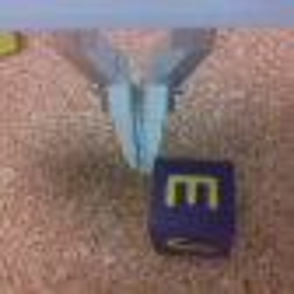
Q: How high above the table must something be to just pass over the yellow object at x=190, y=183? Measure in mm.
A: 33 mm
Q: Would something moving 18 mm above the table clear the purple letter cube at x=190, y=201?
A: no
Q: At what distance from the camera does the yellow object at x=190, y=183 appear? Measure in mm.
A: 159 mm
